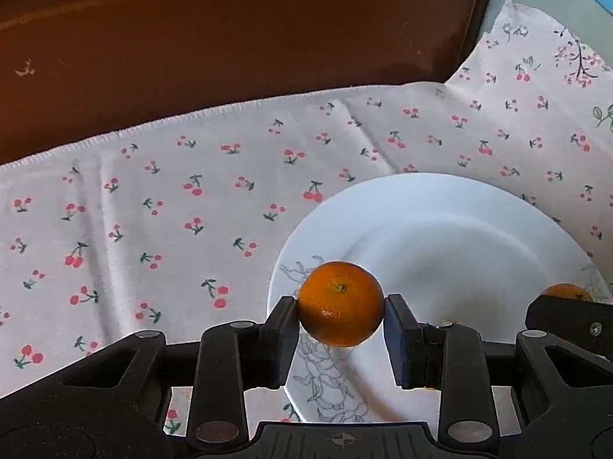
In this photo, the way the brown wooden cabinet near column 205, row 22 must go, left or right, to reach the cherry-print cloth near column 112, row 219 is left.
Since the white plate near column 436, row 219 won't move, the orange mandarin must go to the right in the image to meet it.
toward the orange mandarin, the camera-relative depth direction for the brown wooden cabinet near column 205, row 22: closer
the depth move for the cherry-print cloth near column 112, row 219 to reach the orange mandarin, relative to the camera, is closer
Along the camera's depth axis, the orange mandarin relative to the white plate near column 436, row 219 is closer.
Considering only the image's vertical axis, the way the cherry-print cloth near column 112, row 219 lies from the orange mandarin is up.
